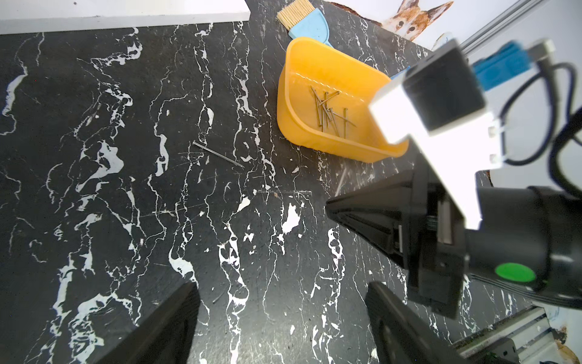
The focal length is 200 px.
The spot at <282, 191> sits 30.8 centimeters from the camera.
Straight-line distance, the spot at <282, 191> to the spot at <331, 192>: 9.0 centimeters.
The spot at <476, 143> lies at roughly 10.7 centimeters from the camera.
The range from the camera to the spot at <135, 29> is 28.3 centimeters.
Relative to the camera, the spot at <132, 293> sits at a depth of 20.8 centimeters.
